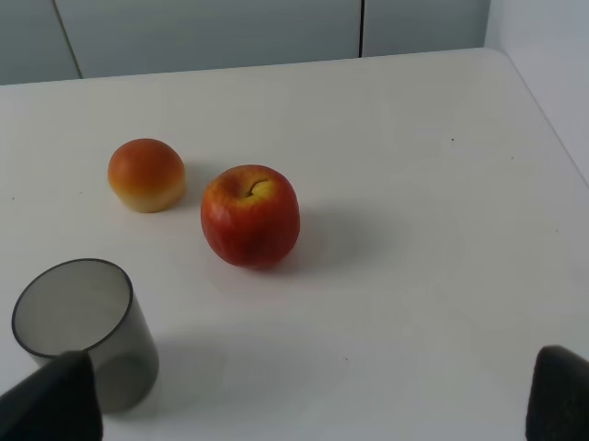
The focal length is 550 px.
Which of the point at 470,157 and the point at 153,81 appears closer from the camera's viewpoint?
the point at 470,157

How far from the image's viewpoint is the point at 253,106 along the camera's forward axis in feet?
2.005

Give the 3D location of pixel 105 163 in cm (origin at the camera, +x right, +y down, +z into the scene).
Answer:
(-18.7, -6.0, 55.7)

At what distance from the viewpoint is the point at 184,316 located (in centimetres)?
43.3

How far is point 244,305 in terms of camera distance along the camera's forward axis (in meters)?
0.438

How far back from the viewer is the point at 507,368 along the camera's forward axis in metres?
0.395

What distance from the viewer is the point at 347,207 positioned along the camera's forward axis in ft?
1.656

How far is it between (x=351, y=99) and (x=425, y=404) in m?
0.351

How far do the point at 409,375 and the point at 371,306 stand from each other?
0.201ft

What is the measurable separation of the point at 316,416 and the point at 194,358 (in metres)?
0.098

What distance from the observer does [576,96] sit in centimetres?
52.2

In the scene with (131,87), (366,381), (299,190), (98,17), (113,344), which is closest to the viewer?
(113,344)

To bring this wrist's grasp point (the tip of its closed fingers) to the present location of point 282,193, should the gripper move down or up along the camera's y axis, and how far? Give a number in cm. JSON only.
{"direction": "up", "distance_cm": 5.4}

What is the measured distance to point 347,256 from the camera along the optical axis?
46.6 cm

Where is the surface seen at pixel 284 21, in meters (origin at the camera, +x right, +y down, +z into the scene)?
(-0.010, -0.271, 0.745)

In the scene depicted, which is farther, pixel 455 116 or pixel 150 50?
pixel 150 50

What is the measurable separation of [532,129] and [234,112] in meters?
0.310

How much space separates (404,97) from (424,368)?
32.4 cm

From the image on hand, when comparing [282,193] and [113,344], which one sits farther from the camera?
[282,193]

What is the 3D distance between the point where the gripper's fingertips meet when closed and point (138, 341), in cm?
25.1

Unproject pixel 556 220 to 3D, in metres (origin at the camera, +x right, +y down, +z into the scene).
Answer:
(0.228, -0.004, 0.485)

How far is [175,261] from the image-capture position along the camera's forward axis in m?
0.470

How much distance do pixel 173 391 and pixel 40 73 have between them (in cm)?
58.4

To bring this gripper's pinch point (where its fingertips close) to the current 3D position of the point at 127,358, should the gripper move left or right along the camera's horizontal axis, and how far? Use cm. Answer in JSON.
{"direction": "left", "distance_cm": 10.5}

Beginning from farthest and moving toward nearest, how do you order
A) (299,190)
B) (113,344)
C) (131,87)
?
(131,87)
(299,190)
(113,344)

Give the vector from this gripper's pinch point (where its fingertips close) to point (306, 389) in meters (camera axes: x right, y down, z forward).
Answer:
(0.005, 0.085, 0.270)

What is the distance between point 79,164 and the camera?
0.557 meters
